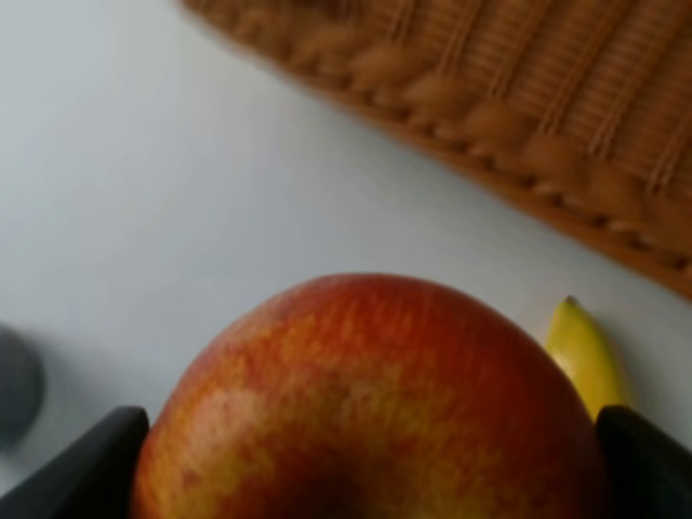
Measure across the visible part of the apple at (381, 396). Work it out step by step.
Actual span: about 6.2 cm
Endpoints: (171, 396), (577, 396)
Span in pixels = 577 - 171 = 406 px
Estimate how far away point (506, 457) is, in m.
0.091
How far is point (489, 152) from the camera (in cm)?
24.3
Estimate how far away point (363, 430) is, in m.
0.091
